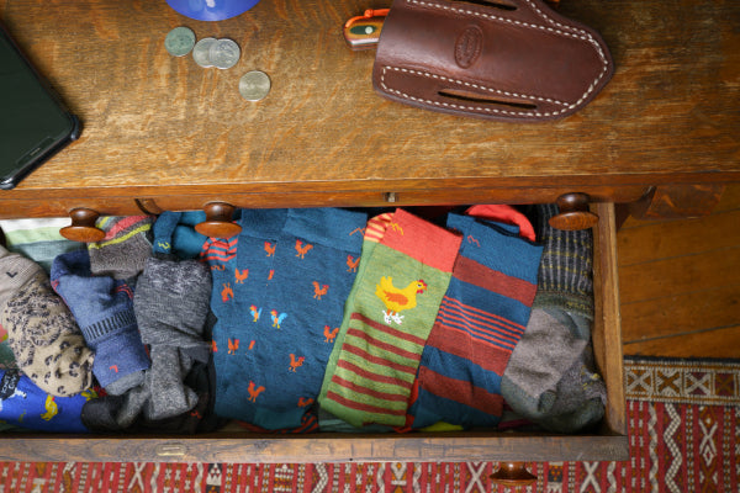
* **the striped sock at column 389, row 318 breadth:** 7.4 centimetres
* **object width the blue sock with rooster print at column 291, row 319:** 9.5 centimetres
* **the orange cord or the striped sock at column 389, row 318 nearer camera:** the orange cord
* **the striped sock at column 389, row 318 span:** 18.6 centimetres
